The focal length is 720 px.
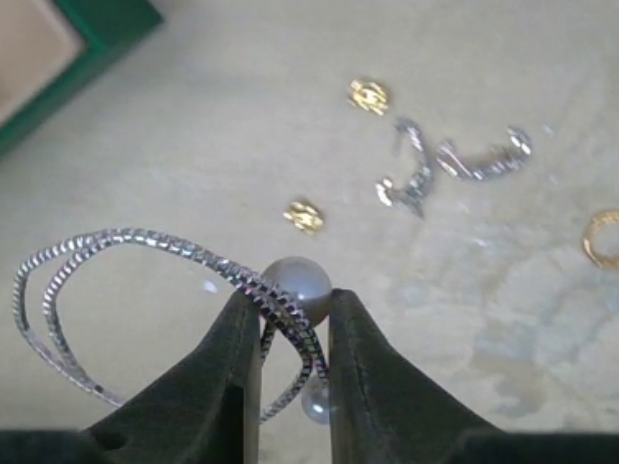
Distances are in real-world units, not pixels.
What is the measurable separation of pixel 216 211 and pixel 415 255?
0.080m

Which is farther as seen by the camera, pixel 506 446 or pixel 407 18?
pixel 407 18

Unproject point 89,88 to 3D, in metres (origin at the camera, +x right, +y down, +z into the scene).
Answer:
(-0.082, -0.054, 0.266)

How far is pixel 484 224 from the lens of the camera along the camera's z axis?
27.1 centimetres

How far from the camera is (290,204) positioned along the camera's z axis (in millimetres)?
276

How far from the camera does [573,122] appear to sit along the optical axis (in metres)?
0.252

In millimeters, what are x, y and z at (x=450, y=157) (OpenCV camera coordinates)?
(51, -27, 260)

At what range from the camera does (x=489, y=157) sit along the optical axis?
10.23 inches

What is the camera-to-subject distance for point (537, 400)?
29.9 cm

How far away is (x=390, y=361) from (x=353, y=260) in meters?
0.180

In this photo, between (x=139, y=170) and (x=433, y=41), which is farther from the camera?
(x=139, y=170)

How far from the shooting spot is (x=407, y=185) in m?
0.268

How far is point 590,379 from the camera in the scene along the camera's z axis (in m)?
0.293

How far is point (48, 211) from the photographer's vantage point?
0.944ft

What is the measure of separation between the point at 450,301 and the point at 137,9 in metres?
0.160

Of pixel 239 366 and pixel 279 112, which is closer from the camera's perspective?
pixel 239 366

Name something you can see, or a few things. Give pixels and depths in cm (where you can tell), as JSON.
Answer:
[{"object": "silvery hoop", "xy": [160, 306]}, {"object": "pearl bead", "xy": [297, 287]}, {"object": "gold ring", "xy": [613, 237]}, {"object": "gold stud", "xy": [303, 216], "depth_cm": 27.6}]
